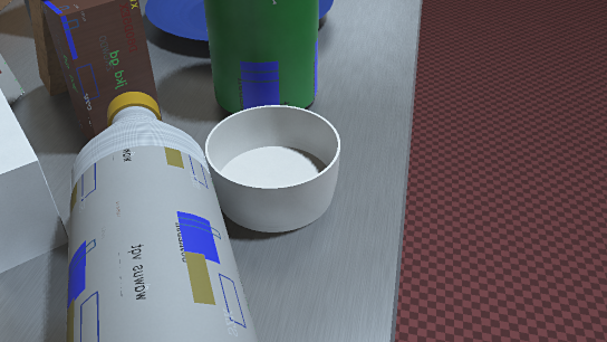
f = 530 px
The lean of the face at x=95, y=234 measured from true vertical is 60°.
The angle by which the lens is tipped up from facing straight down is 49°.
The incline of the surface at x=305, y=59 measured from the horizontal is 90°.
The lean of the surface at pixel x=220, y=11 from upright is 0°.
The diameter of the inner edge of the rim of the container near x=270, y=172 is 0.070 metres.
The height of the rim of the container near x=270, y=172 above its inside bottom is 0.028 metres.
